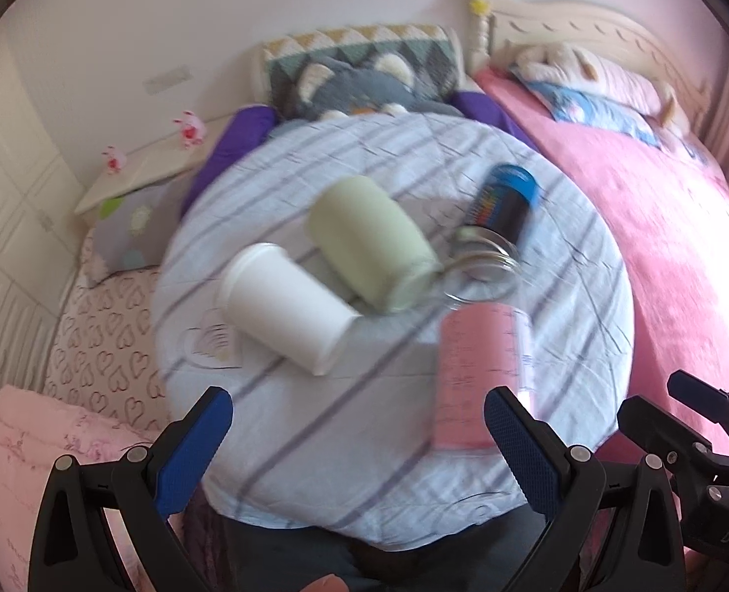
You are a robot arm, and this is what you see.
Between the striped cloth at pixel (561, 283) and the pink labelled cup at pixel (477, 372), the one closer to the camera is the pink labelled cup.
For the pale green cup at pixel (371, 241) versus pixel (501, 168), the deeper object is pixel (501, 168).
The estimated depth of pixel (362, 208) from the camera is 22.5 centimetres.
In this image, the depth of the white cup at pixel (284, 305) is roughly 19.9 centimetres.
Pixel (198, 181) is more remote from the camera than pixel (398, 367) by 41.6 centimetres.
In this image, the depth of pixel (553, 184) is roughly 32.7 centimetres.
The camera depth at pixel (152, 239) is 83.8 centimetres.
